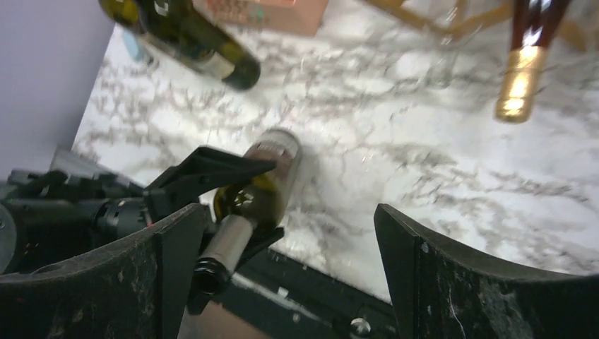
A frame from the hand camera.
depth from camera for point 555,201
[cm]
36.0 cm.
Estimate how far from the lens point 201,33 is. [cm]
41.3 cm.
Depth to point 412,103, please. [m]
0.440 m.
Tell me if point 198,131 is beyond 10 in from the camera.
Yep.
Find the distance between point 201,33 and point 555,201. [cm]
49.3 cm.
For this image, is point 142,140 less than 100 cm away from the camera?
Yep.
